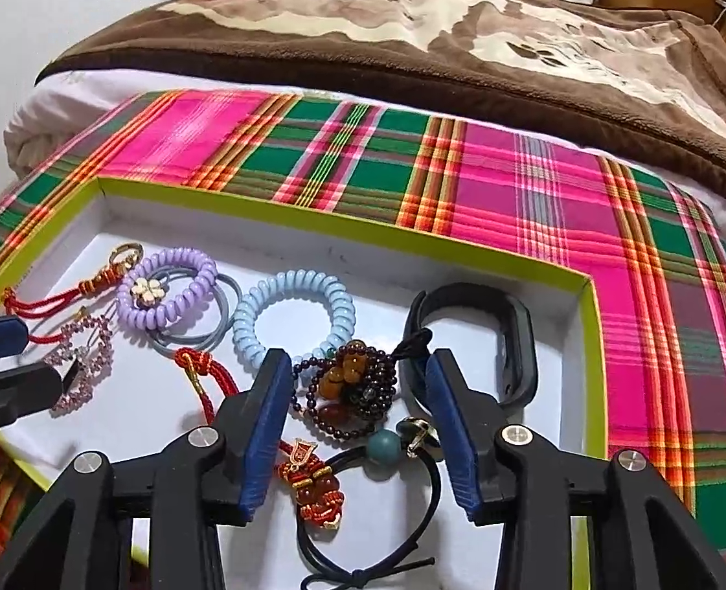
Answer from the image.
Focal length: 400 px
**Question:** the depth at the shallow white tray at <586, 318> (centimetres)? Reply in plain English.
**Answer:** About 14.8 cm from the camera.

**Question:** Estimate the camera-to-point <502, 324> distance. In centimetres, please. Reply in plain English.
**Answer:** Maybe 16.4 cm.

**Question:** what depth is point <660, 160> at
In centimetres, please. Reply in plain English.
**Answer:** Around 33.2 cm.

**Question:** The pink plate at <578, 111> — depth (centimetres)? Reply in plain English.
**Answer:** I can't tell, because I don't see any pink plate.

